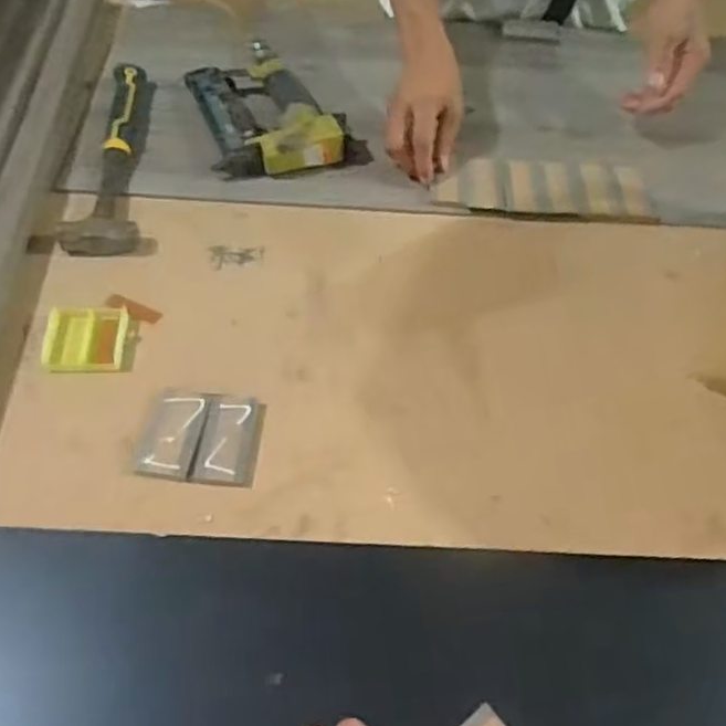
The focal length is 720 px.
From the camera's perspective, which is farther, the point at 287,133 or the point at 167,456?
the point at 287,133

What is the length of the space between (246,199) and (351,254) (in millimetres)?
129

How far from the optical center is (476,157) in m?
0.795

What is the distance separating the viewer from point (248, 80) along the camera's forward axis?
0.852 meters

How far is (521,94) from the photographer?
0.838m

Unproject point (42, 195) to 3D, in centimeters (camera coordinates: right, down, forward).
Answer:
(-30.5, -16.0, 69.5)

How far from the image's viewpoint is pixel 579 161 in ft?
2.579

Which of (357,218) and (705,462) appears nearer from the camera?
(705,462)

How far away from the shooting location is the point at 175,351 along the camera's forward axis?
0.644 meters

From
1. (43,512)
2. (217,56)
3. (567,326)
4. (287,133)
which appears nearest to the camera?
(43,512)

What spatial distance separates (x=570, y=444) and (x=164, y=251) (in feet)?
1.374

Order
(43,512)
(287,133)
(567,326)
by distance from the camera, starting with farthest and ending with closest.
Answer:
(287,133) → (567,326) → (43,512)

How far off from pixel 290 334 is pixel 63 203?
0.262 metres

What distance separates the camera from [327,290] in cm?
69.2

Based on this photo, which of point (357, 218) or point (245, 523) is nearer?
point (245, 523)

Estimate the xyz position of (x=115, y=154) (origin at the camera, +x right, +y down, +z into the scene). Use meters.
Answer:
(-0.259, -0.218, 0.763)

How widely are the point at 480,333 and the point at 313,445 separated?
0.193 metres

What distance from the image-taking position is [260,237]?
72.7cm

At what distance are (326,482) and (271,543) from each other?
66 millimetres

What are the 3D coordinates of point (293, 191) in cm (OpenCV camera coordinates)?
(-7.2, -17.9, 75.7)

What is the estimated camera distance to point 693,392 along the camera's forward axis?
0.625 meters

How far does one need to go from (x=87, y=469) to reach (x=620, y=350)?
0.473m

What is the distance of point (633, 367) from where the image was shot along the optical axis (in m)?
0.650
